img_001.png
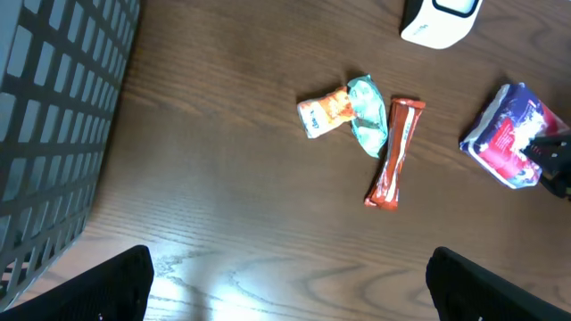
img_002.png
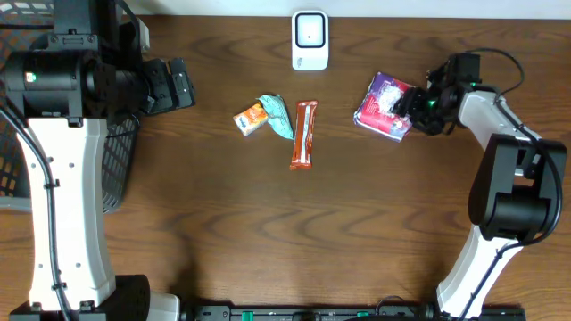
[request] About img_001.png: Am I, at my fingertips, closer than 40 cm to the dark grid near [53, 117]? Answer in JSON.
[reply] {"result": true}
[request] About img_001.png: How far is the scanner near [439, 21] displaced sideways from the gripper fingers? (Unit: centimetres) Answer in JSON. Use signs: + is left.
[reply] {"left_cm": -21.5}
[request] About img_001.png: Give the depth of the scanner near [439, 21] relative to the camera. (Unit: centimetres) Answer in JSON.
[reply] {"result_cm": 40.6}
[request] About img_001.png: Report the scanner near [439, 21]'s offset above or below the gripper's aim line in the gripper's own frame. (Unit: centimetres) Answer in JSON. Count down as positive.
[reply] {"down_cm": -7.2}
